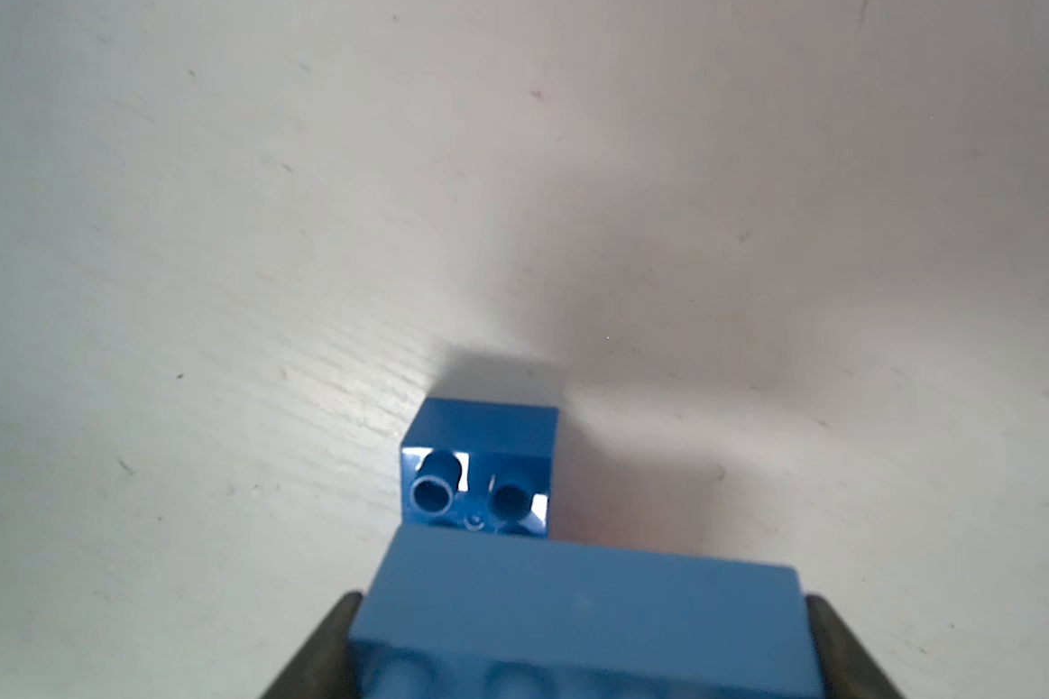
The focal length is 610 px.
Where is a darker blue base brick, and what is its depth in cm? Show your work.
Location: (482, 459)
Edges: (399, 460), (553, 472)
Size in pixels = √((553 - 399)² + (472 - 460)²) = 154 px
Real size ≈ 3.1 cm
Distance = focal length × real size / size in pixels = 610 × 3.1 / 154 = 12.3 cm
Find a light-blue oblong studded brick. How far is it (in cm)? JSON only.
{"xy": [583, 618], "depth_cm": 8.2}
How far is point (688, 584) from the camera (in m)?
0.088
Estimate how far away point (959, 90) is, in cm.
11.8
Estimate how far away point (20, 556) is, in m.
0.155
